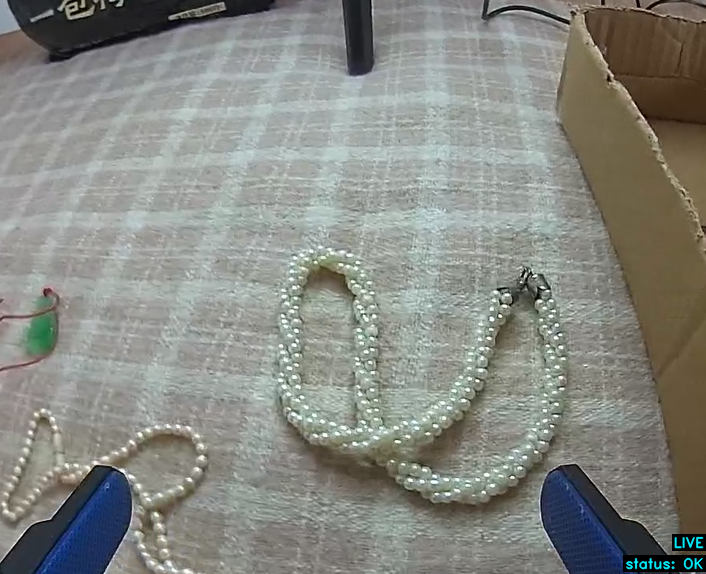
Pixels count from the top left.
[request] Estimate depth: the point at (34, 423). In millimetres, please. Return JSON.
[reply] {"estimate_mm": 167}
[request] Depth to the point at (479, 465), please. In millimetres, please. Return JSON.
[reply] {"estimate_mm": 143}
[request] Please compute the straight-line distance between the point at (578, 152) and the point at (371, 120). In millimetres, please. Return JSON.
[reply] {"estimate_mm": 103}
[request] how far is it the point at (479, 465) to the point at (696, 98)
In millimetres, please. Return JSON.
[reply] {"estimate_mm": 228}
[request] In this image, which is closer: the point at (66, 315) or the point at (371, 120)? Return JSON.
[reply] {"estimate": "point at (66, 315)"}
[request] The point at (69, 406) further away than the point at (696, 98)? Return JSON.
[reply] {"estimate": false}
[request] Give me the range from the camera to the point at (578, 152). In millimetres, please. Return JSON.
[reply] {"estimate_mm": 206}
